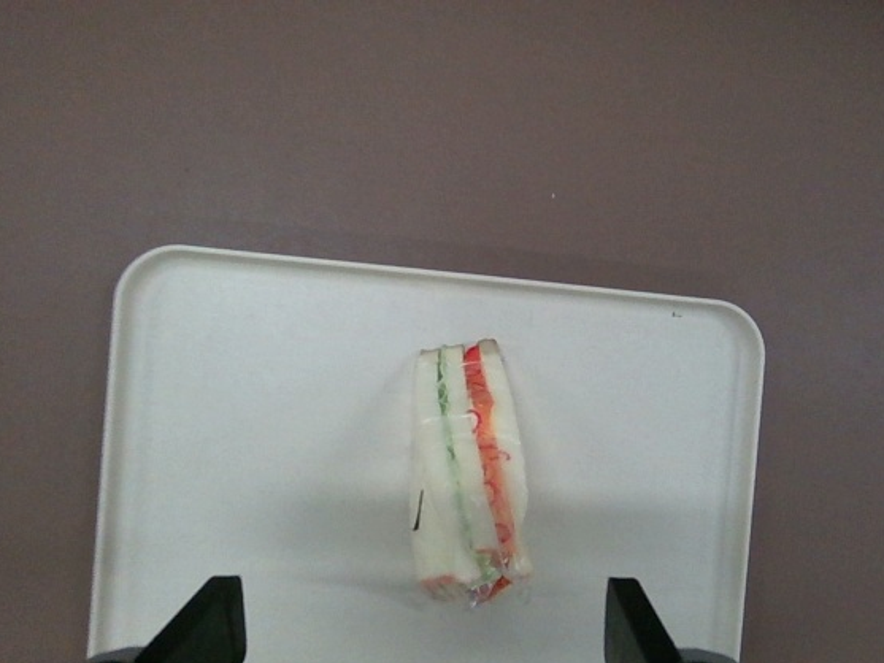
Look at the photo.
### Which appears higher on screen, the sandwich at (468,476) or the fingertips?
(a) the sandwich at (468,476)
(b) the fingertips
a

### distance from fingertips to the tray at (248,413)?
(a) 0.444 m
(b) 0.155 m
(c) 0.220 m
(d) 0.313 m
c

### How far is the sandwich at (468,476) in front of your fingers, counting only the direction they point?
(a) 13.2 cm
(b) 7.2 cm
a

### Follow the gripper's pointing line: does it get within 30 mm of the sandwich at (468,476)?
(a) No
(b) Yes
b

